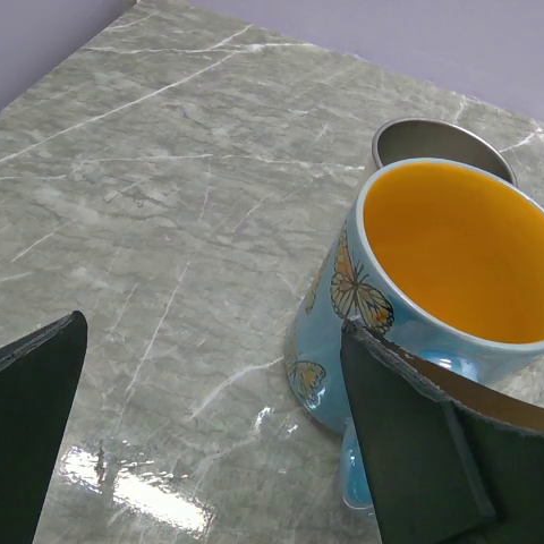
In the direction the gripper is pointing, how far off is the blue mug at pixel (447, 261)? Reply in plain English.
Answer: 5.6 centimetres in the pointing direction.
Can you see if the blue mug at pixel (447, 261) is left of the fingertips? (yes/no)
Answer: no
